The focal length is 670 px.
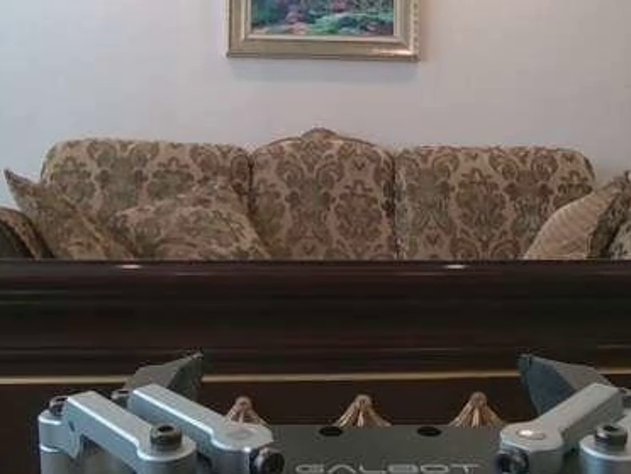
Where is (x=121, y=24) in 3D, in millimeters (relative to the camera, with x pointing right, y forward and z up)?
(-768, 2603, 841)

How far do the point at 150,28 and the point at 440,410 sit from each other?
2.372m

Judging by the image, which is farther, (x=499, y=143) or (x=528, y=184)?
(x=499, y=143)

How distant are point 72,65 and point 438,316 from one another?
2.389 metres

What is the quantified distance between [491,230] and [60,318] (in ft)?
6.176

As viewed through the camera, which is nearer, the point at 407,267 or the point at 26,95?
the point at 407,267

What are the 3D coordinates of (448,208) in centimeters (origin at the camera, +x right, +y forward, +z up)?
(46.1, 228.3, 10.1)

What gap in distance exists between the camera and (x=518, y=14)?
2673 millimetres

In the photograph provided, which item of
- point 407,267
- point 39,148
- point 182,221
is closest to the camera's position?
point 407,267

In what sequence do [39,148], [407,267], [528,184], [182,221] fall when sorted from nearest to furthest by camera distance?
[407,267], [182,221], [528,184], [39,148]

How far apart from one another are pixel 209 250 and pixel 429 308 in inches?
58.67

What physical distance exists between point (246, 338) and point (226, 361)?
26 millimetres

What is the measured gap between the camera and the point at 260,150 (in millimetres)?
2403

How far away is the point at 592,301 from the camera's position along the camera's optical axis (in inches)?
23.00

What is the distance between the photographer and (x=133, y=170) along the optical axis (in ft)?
7.501

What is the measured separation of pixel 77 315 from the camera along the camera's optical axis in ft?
1.874

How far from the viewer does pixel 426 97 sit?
8.669ft

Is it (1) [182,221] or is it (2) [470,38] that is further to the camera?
(2) [470,38]

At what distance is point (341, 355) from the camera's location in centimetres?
58.5

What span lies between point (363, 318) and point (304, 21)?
7.394ft

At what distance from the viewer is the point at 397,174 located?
236.6cm

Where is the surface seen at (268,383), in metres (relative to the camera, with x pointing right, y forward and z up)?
(-0.041, 0.585, -0.127)

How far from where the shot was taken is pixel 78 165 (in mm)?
2288
